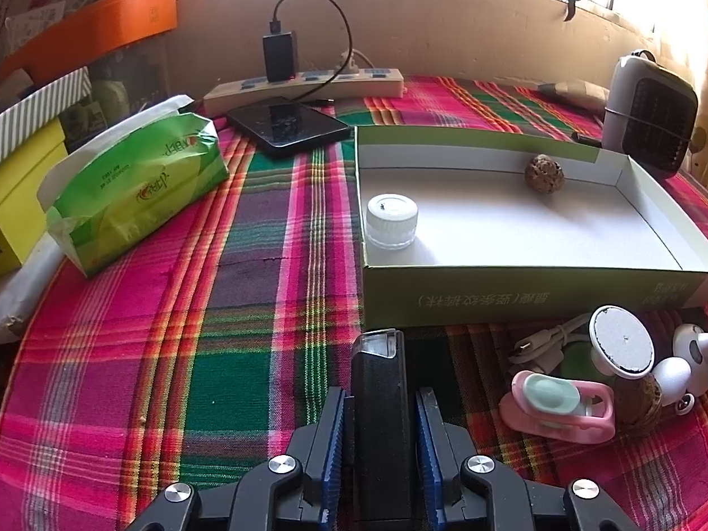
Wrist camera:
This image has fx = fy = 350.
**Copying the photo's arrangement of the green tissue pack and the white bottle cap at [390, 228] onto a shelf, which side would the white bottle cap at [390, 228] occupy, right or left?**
right

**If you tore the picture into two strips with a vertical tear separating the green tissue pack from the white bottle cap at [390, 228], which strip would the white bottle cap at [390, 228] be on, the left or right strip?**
right

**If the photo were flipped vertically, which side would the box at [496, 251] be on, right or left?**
right

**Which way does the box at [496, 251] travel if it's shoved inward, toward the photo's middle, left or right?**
left

